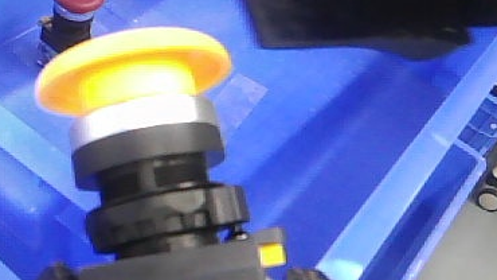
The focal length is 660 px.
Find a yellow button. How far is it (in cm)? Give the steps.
Pixel: (140, 62)
Endpoints: (35, 85), (225, 49)
Apparent span = √((225 − 35)² + (85 − 49)²) = 193 px
True span ≈ 3.4 cm
Distance from the camera = focal length × true span ÷ apparent span = 660 × 3.4 ÷ 193 = 11.6 cm
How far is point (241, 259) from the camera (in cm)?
10.7
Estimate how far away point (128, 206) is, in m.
0.11
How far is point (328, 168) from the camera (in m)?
0.51
